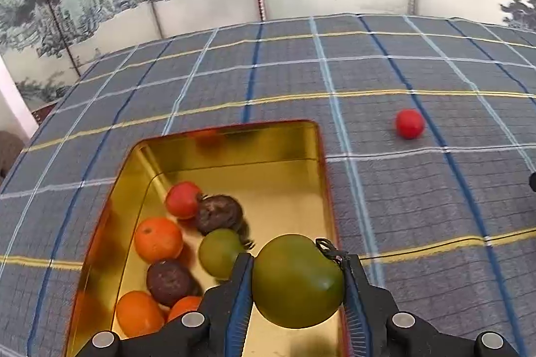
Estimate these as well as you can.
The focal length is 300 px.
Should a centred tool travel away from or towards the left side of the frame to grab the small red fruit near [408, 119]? away from
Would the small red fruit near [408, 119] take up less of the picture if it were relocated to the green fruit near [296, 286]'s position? no
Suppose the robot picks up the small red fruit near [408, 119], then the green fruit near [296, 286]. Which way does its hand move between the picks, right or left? left
